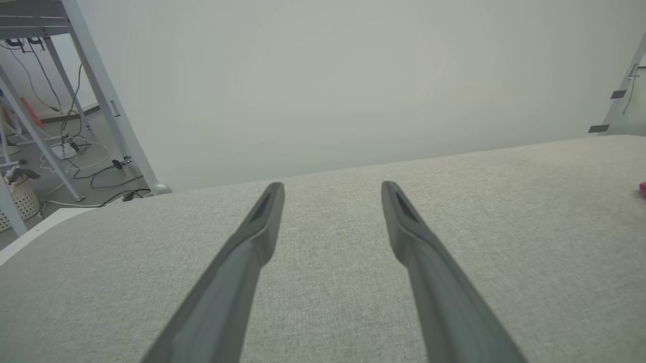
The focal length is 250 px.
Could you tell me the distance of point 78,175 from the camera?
1271 mm

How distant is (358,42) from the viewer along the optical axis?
47.7 centimetres

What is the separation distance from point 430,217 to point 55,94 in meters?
2.880

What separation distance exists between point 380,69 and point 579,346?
0.488 metres

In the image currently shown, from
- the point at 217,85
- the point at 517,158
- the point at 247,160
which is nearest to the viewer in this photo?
the point at 517,158

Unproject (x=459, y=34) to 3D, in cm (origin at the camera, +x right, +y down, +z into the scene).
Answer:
(27.0, -27.7, 48.1)

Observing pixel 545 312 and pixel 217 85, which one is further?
pixel 217 85

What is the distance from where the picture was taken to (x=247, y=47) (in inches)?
18.45

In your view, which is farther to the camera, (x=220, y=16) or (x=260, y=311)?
(x=220, y=16)

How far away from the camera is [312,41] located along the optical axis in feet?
1.543

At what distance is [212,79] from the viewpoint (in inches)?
19.47

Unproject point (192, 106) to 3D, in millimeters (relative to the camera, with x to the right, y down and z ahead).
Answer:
(-280, -143, 520)

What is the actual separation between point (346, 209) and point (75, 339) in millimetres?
259

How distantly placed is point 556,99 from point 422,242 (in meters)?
0.750

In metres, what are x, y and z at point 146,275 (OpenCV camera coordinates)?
(-0.164, 0.095, 0.223)

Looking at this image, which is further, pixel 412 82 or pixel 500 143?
pixel 500 143

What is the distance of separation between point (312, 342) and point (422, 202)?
18.9 cm

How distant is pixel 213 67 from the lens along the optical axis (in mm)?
483

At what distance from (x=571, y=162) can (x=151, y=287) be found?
1.795ft

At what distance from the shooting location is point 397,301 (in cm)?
18.3

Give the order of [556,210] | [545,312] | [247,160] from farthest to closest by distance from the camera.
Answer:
[247,160]
[556,210]
[545,312]

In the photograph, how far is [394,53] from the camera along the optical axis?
1.611 feet

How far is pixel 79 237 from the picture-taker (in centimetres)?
28.9
